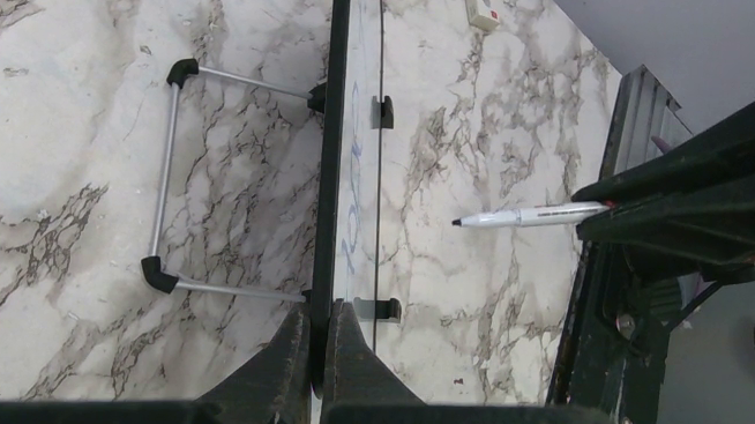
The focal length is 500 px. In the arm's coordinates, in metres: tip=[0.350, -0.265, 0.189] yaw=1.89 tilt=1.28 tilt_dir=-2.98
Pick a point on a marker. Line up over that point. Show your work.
Marker: pixel (568, 213)
Going straight down, the gripper lands at: (195, 377)
Gap right in the picture ≈ 0.137 m
Gap up in the picture ≈ 0.068 m
Picture right, in the arm's axes = (cos(yaw), sin(yaw)) = (cos(1.89), sin(1.89)) = (-0.314, 0.949)
Picture up, in the arm's axes = (-sin(yaw), cos(yaw)) = (-0.949, -0.314)
Move = gap right × picture right + gap up × picture up = 0.137 × (-0.314, 0.949) + 0.068 × (-0.949, -0.314) = (-0.108, 0.109) m
Target = tip + move = (0.350, -0.265) + (-0.108, 0.109) = (0.242, -0.156) m
Length of the move = √((-0.108)² + 0.109²) = 0.153 m
Lined up to begin with (within 0.02 m)? 0.153 ≥ 0.02, so no
